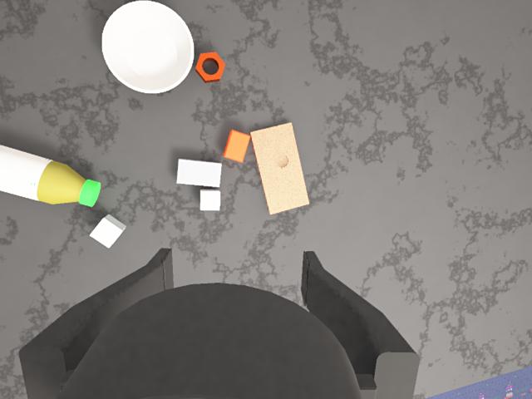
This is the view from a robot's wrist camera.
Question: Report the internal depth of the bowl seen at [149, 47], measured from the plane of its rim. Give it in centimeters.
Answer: ~2.7 centimetres

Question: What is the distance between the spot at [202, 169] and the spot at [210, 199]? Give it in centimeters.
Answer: ~4.0 centimetres

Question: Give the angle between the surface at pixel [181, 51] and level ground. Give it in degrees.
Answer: ~52 degrees

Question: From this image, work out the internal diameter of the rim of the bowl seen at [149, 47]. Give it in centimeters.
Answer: ~9.5 centimetres

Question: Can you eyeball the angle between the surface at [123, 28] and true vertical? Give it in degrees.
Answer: ~36 degrees

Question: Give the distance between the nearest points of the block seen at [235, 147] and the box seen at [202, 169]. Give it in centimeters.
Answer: ~0.9 centimetres

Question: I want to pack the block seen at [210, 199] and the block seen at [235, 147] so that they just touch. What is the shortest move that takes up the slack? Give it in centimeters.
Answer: ~4.5 centimetres

